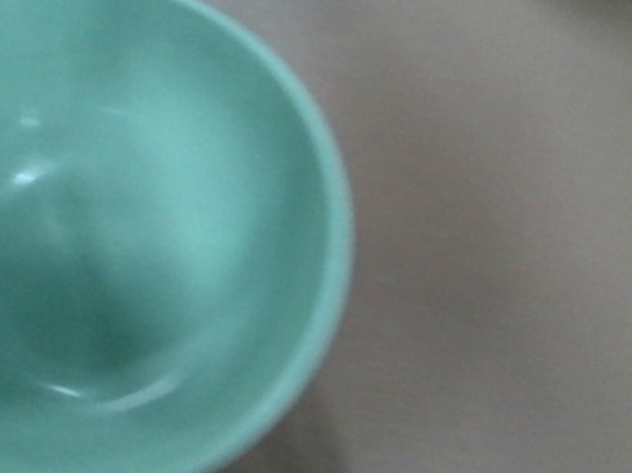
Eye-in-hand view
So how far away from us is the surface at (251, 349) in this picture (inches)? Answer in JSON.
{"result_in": 7.6}

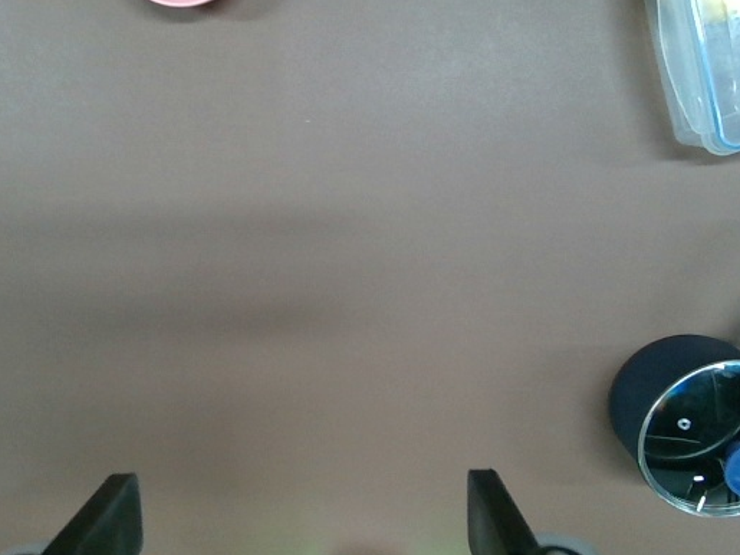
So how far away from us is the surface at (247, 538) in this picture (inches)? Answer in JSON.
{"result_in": 27.5}

